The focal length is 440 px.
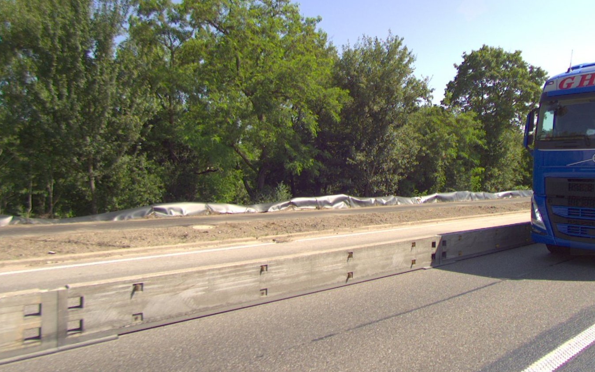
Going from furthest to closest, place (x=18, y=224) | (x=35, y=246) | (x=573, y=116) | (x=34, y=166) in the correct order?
(x=34, y=166) > (x=18, y=224) > (x=573, y=116) > (x=35, y=246)

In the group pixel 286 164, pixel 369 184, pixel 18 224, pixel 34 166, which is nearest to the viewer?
pixel 18 224

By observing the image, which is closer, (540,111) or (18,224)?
(540,111)

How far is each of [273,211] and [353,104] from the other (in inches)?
284

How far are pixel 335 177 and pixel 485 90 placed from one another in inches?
583

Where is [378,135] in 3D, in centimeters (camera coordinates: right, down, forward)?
(422, -256, 2265)

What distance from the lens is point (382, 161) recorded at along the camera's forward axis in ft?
78.6

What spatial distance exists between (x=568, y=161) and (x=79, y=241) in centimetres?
1040

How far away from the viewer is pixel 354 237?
36.0 feet

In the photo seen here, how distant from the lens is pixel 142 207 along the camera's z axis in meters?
14.6

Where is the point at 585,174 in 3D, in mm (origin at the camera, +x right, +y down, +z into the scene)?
(5152, -196, 7639)

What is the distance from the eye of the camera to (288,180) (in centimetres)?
2291

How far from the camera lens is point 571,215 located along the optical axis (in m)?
7.80

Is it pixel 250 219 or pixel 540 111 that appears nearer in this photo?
pixel 540 111

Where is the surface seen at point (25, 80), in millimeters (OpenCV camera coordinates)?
(-8868, -3322, 14528)

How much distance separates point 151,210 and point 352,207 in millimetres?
7882

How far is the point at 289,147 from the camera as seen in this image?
73.1 feet

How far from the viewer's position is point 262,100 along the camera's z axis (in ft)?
56.9

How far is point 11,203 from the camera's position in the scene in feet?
44.8

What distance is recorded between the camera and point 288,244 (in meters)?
9.97

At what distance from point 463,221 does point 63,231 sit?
12.1m

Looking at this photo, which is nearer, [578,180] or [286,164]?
[578,180]

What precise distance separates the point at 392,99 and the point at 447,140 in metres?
5.41
